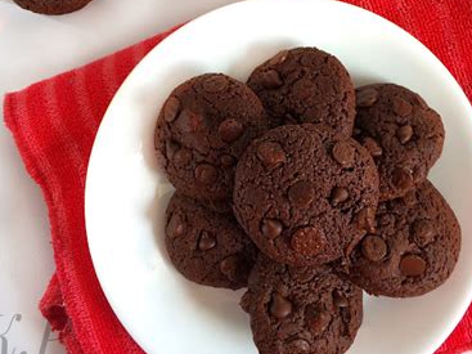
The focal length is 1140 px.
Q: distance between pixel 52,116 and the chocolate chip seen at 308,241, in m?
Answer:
0.153
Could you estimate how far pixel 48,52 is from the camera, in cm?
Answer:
55.6
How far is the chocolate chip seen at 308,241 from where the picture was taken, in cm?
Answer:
45.0
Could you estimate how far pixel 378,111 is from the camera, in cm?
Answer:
49.0
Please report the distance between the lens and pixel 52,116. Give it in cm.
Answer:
53.7
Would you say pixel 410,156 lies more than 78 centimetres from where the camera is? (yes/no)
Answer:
No
